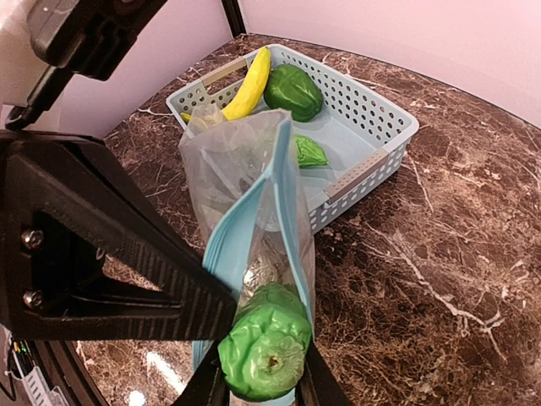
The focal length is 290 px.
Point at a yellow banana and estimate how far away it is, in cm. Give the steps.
Location: (248, 95)
Opposite edges: (243, 81), (262, 93)
Span in pixels = √((262 − 243)² + (93 − 81)²) = 22 px
True span ≈ 3.2 cm
Depth = focal length × true span ÷ span in pixels = 290 × 3.2 ÷ 22 = 42.2 cm
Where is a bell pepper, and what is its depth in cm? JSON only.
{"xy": [292, 90], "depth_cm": 38.9}
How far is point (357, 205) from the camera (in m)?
0.333
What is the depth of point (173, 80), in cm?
60.6
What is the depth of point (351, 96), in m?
0.354
